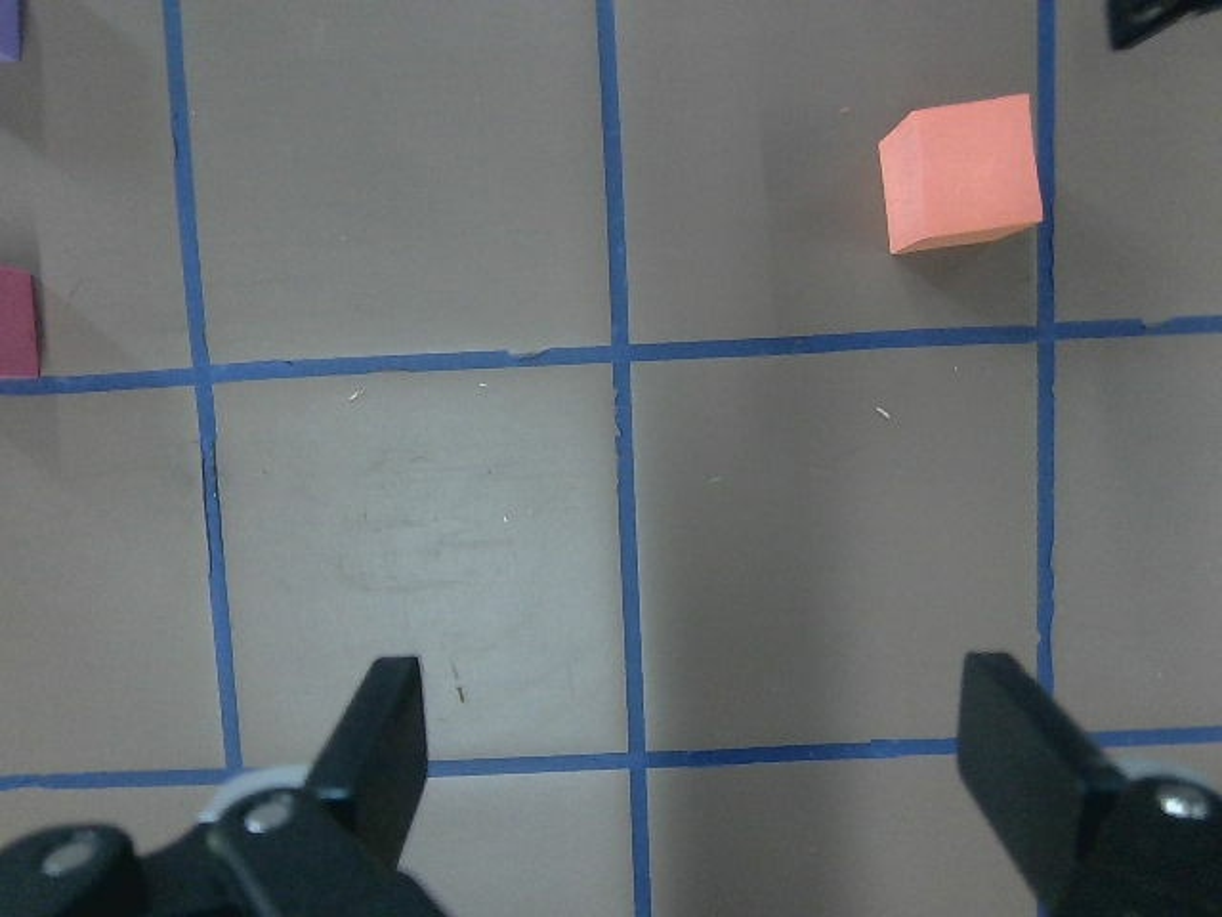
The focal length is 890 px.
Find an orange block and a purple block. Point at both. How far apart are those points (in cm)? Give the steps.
Orange block: pixel (961, 182), depth ≈ 43.6 cm
Purple block: pixel (10, 56), depth ≈ 48.8 cm
Gap in the image plane ≈ 51.0 cm
Depth gap = 48.8 − 43.6 = 5.2 cm
Straight-line distance = √(gap in the image plane² + depth gap²) = √(51.0² + 5.2²) = 51.3 cm
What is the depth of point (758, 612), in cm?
51.8
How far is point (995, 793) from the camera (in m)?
0.130
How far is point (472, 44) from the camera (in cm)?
49.2
